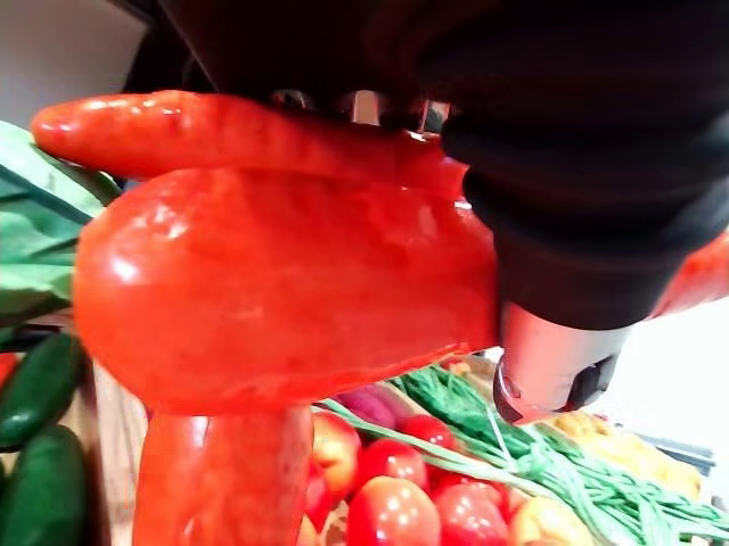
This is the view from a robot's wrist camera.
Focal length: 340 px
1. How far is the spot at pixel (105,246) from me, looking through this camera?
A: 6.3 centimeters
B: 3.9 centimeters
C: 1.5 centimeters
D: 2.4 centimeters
A: 6.3 centimeters
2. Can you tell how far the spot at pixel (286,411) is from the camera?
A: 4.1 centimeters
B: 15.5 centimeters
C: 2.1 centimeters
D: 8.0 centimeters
D: 8.0 centimeters
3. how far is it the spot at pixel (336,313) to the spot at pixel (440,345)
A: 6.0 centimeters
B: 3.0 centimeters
B: 3.0 centimeters
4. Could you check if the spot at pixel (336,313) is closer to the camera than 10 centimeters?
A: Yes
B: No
A: Yes
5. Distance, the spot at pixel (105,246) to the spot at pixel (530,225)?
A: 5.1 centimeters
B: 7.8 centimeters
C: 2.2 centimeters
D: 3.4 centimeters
B: 7.8 centimeters
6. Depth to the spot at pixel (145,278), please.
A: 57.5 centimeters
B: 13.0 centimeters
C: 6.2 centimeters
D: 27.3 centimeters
C: 6.2 centimeters
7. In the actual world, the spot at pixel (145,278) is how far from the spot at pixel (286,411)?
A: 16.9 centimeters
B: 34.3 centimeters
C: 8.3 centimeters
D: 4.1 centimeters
D: 4.1 centimeters
